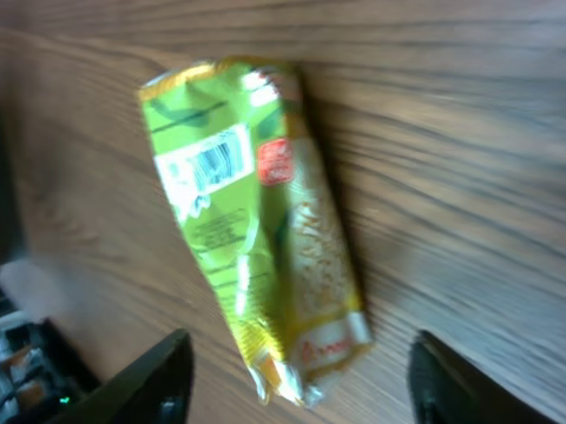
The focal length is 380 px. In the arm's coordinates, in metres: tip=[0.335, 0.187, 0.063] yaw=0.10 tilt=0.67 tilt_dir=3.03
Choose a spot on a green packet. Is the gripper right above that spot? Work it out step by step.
Green packet: pixel (236, 154)
Going straight down, the gripper lands at: (414, 256)
Gap right in the picture ~ -0.052 m
Gap up in the picture ~ 0.039 m
Picture right, in the arm's axes = (cos(yaw), sin(yaw)) = (cos(0.10), sin(0.10)) = (0.995, 0.100)
Picture up, in the arm's axes = (-sin(yaw), cos(yaw)) = (-0.100, 0.995)
Move = gap right * picture right + gap up * picture up = -0.052 * (0.995, 0.100) + 0.039 * (-0.100, 0.995) = (-0.056, 0.034) m
Target = tip + move = (0.335, 0.187) + (-0.056, 0.034) = (0.279, 0.221) m
Distance to move = sqrt((-0.056)**2 + 0.034**2) = 0.066 m
Lined up (within 0.02 m)? 0.066 >= 0.02, so no
